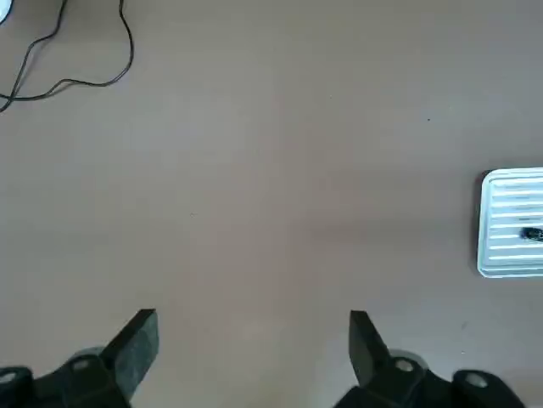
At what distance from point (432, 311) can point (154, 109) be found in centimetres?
63.5

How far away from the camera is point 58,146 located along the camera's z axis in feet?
1.950

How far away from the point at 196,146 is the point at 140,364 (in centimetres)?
50.2

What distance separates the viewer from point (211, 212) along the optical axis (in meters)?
0.606

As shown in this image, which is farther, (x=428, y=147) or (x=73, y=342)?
(x=73, y=342)

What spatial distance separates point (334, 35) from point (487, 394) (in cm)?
57.5

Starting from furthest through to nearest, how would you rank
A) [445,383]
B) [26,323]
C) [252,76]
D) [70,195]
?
[26,323] > [70,195] > [252,76] > [445,383]

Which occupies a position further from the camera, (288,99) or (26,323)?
(26,323)

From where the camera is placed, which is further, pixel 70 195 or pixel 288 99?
pixel 70 195

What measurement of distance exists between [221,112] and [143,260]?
12.32 inches

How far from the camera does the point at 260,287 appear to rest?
0.629 metres

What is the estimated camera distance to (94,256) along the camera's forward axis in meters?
0.628

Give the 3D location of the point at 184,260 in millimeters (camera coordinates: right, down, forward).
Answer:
(-168, 98, 624)

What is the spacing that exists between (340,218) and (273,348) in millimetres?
290

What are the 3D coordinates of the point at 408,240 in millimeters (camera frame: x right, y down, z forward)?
(249, 59, 604)

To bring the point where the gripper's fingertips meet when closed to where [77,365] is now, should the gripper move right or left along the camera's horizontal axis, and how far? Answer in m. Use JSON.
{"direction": "left", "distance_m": 0.049}

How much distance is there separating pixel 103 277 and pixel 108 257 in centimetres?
4.2

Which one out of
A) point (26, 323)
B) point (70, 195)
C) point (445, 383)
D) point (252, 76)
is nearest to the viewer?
point (445, 383)

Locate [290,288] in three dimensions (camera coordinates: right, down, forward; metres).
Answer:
(0.034, 0.152, 0.627)

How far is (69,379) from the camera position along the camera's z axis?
90 mm

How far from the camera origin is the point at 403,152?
0.577 m

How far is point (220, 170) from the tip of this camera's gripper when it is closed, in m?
0.461

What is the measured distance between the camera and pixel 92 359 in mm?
99

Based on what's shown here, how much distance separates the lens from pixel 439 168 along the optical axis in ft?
1.901

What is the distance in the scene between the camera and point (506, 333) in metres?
0.629

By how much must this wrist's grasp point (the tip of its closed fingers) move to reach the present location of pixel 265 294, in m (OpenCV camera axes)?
(-0.005, 0.113, 0.475)

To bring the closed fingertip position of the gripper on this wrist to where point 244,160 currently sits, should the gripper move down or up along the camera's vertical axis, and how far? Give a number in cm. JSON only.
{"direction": "up", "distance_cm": 13.7}
